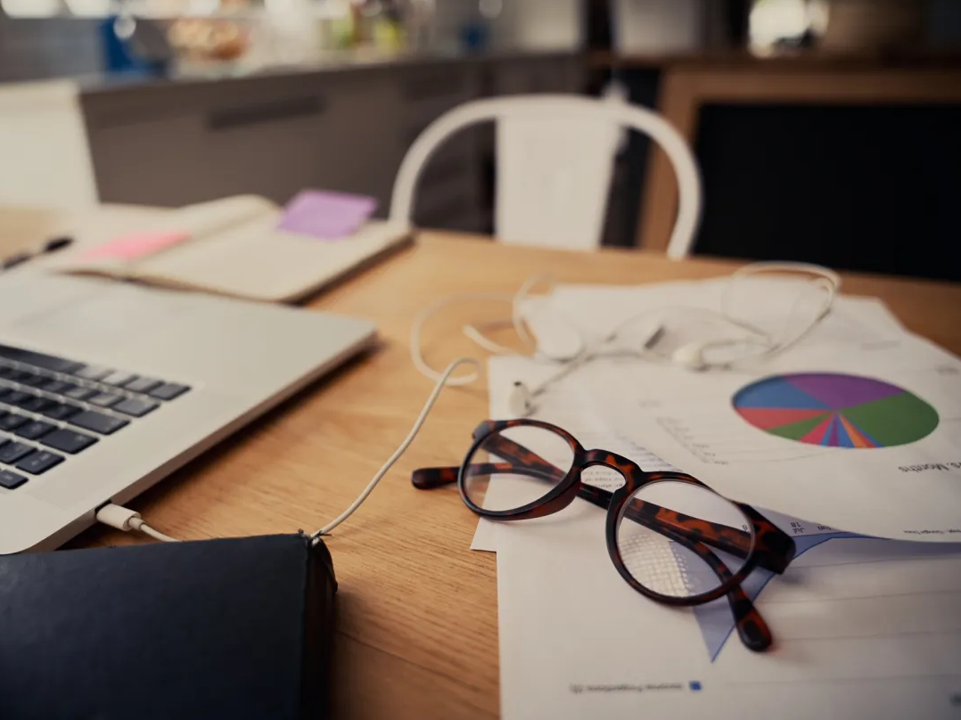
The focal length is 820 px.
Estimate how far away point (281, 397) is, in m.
0.382
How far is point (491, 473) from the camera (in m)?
0.330
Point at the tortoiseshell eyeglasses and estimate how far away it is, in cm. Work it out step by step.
Pixel: (641, 515)
Edges: (415, 470), (781, 573)
Apparent span = √((781 - 415)² + (573 - 470)²) = 380 px
Physical span ≈ 13.8 cm
Distance = focal length × physical span / apparent span = 820 × 13.8 / 380 = 29.8 cm
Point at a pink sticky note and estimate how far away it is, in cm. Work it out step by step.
Pixel: (135, 245)
Edges: (82, 257), (188, 234)
Apparent span = √((188 - 82)² + (257 - 234)²) = 108 px
Physical span ≈ 7.5 cm
Distance = focal length × physical span / apparent span = 820 × 7.5 / 108 = 56.9 cm
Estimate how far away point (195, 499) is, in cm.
32.6
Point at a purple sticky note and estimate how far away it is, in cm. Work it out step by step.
Pixel: (326, 213)
Edges: (279, 220), (377, 207)
Apparent span = √((377 - 279)² + (220 - 207)²) = 99 px
Physical span ≈ 7.6 cm
Distance = focal length × physical span / apparent span = 820 × 7.6 / 99 = 62.9 cm
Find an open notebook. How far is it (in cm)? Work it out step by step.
Pixel: (234, 253)
Edges: (53, 260), (409, 236)
Apparent span = √((409 - 53)² + (260 - 236)²) = 357 px
Physical span ≈ 24.6 cm
Distance = focal length × physical span / apparent span = 820 × 24.6 / 357 = 56.5 cm
